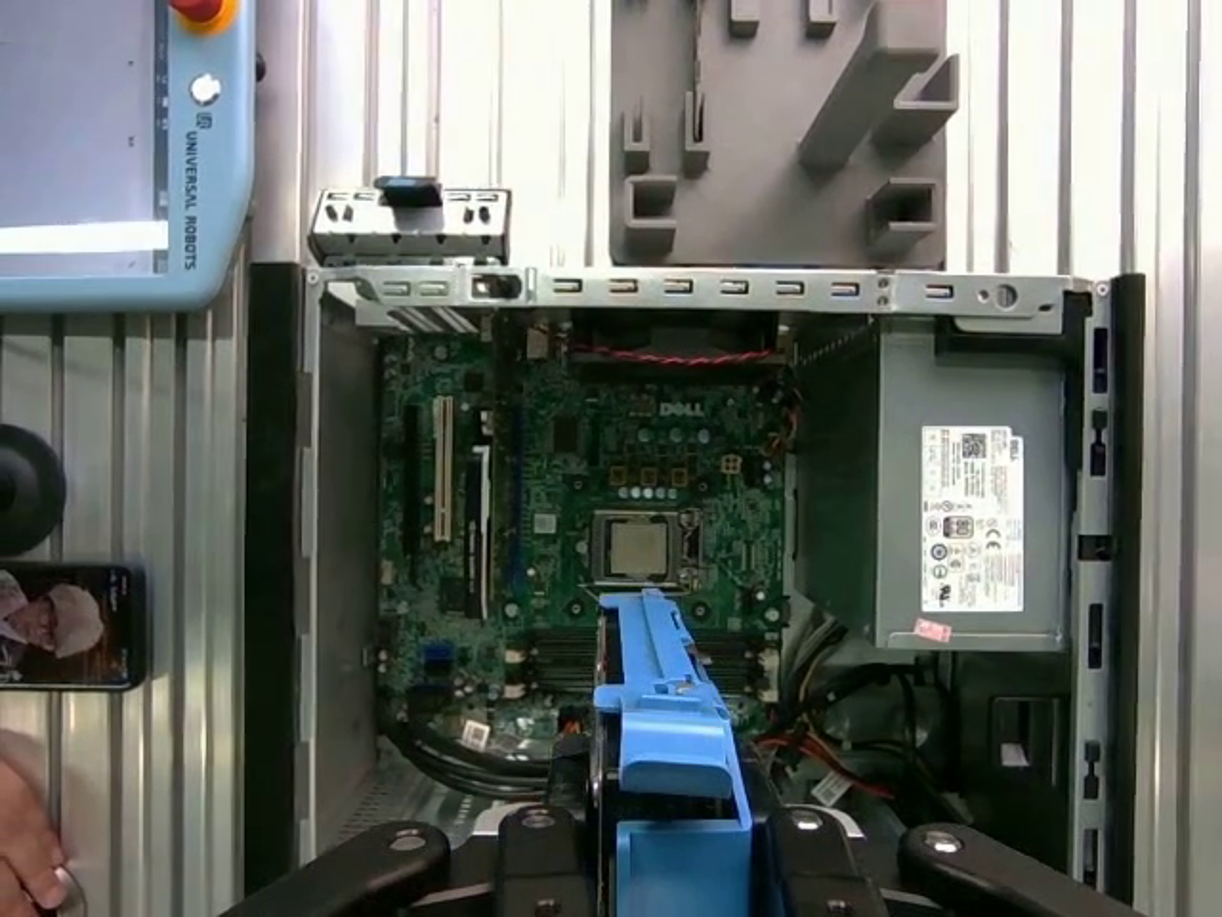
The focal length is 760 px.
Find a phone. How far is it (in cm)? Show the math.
Location: (73, 621)
Opposite edges: (74, 564), (74, 690)
Size in the image = 690 - 564 = 126 px
Actual size ≈ 7.8 cm
Depth = focal length * actual size / size in the image = 760 * 7.8 / 126 = 47.0 cm
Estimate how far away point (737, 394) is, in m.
0.453
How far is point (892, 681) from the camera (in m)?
0.464
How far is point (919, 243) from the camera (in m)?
0.466
